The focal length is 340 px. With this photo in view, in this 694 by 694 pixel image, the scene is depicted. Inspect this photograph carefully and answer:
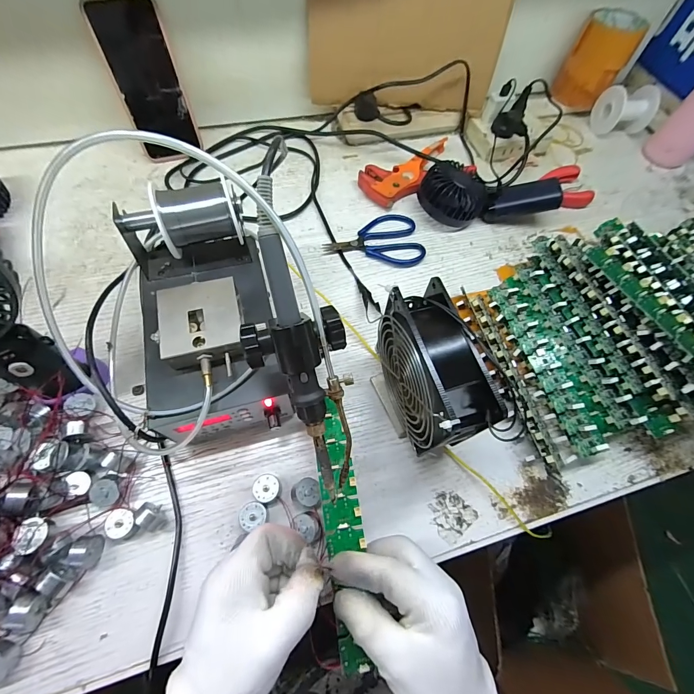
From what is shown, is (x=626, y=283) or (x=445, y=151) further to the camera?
(x=445, y=151)

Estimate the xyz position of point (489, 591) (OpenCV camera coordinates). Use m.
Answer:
(0.265, 0.453, 0.633)

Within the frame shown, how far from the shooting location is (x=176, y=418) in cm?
27.2

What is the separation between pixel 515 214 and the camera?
1.496ft

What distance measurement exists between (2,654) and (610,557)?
3.043 feet

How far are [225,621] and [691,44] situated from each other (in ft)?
3.146

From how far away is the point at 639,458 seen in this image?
13.34 inches

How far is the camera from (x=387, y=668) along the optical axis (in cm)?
21.6

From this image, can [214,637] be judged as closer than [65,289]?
Yes

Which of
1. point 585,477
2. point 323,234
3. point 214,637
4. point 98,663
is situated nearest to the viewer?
point 214,637

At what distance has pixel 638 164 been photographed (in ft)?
1.766

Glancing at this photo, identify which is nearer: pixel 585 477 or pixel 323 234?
pixel 585 477

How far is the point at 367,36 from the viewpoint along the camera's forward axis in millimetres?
463

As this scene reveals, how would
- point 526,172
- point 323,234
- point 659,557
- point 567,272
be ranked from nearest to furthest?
point 567,272, point 323,234, point 526,172, point 659,557

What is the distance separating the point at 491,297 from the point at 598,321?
0.350ft

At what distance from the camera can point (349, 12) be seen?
44.0cm

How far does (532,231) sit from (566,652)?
0.871 m

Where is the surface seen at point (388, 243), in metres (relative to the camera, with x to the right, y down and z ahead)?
(0.054, -0.136, 0.445)

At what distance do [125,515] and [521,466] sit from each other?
35.9 cm

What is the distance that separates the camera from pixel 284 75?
20.16 inches

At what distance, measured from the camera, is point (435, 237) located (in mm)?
456

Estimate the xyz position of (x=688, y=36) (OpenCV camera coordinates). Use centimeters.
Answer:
(54.3, -49.5, 54.3)

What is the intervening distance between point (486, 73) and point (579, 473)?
1.732 ft
